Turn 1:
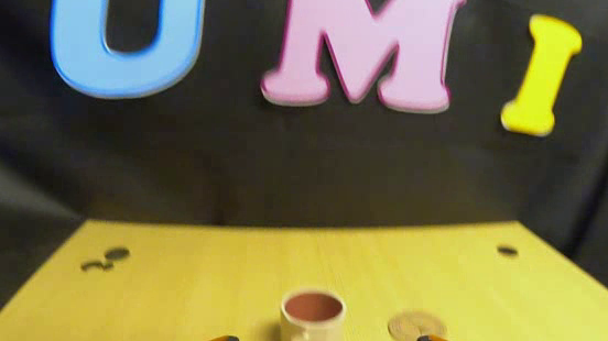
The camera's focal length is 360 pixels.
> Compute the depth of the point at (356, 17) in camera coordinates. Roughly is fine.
Maybe 0.58 m.
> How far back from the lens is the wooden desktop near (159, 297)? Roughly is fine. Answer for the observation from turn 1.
That's 0.55 m.
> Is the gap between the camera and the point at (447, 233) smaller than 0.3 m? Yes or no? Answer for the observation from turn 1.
no
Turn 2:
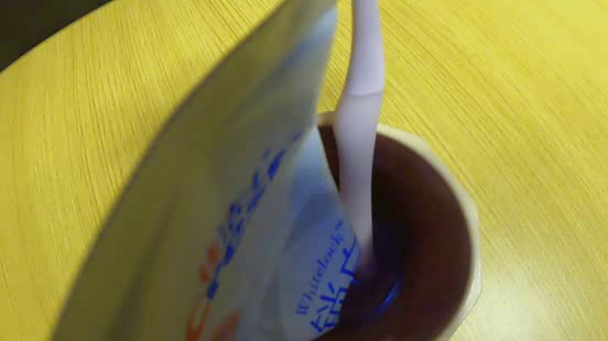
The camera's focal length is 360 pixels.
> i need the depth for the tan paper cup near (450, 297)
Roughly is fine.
Looks like 0.08 m.
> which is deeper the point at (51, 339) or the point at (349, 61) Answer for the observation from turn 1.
The point at (349, 61) is the more distant one.
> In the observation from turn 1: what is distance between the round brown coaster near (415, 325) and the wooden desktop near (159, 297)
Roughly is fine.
I'd say 0.45 m.
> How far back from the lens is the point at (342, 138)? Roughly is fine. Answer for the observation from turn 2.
Estimated at 0.09 m.
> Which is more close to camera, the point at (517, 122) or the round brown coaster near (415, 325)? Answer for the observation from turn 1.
The round brown coaster near (415, 325) is closer to the camera.
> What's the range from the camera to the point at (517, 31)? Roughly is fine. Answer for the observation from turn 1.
About 0.60 m from the camera.
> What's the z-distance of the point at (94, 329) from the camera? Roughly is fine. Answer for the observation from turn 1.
Maybe 0.44 m.
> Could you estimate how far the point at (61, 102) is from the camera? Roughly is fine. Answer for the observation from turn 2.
I'd say 0.25 m.
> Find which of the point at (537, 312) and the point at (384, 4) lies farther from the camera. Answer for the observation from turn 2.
The point at (384, 4) is farther.
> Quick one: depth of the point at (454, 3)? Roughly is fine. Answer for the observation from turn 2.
0.26 m, roughly.
